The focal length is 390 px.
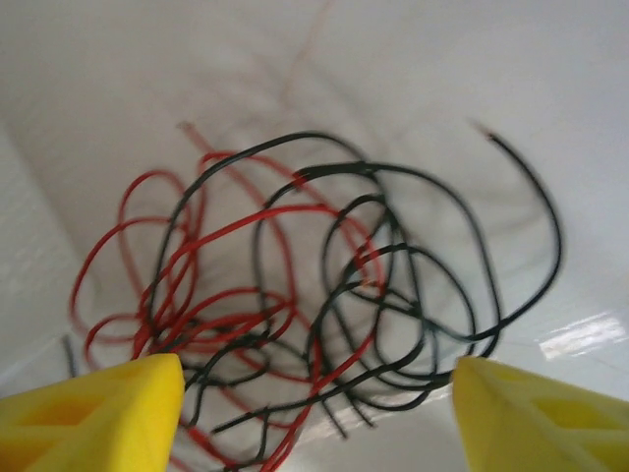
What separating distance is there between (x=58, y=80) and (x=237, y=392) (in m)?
0.235

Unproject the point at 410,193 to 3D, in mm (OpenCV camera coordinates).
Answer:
(47, -21, 187)

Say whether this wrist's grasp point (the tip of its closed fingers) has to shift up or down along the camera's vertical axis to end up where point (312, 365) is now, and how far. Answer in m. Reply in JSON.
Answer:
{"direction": "down", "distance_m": 0.038}

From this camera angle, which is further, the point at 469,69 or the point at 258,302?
the point at 258,302

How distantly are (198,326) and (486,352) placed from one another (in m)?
0.155

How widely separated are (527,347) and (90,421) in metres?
0.179

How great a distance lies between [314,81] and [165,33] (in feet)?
0.323

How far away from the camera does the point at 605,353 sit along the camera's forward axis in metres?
0.167

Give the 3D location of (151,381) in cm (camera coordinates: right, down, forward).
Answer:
(-3.3, 3.0, 7.9)

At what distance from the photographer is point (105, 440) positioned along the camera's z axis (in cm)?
6.2

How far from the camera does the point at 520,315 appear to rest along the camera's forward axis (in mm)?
177

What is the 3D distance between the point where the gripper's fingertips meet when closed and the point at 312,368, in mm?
125

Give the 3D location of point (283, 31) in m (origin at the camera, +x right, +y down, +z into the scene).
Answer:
(-0.015, -0.105, 0.198)

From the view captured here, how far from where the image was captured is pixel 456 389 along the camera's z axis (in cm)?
9.2

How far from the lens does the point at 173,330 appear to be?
0.229 meters

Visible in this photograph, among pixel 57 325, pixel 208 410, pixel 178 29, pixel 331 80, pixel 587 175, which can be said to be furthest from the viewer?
pixel 57 325

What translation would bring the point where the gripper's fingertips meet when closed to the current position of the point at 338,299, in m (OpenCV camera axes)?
(0.012, 0.000, 0.112)

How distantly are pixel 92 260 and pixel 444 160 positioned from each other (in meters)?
0.234

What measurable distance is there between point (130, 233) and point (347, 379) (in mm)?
163

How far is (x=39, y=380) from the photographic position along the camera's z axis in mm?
299

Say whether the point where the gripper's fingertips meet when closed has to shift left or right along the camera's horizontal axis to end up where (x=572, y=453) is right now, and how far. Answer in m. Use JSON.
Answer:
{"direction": "right", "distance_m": 0.036}

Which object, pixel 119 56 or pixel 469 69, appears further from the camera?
pixel 119 56

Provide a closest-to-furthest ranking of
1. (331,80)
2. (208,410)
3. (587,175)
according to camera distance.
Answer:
(587,175)
(331,80)
(208,410)

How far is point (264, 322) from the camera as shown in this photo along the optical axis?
0.726ft

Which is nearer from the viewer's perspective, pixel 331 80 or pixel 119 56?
pixel 331 80

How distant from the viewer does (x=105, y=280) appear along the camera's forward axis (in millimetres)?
262

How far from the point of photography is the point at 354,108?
0.627ft
